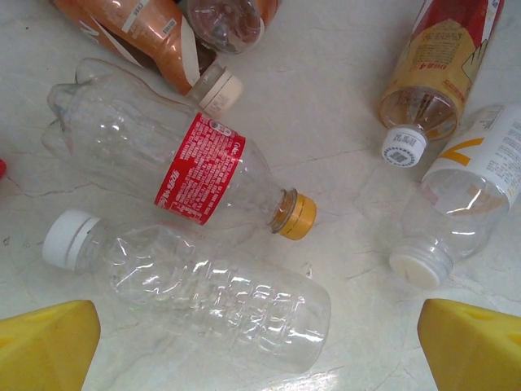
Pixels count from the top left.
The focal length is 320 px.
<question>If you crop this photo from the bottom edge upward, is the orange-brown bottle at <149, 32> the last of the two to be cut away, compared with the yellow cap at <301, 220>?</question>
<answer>yes</answer>
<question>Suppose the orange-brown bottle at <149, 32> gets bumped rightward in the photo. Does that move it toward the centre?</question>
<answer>yes</answer>
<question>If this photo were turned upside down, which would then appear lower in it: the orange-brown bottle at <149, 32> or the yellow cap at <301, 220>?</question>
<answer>the orange-brown bottle</answer>
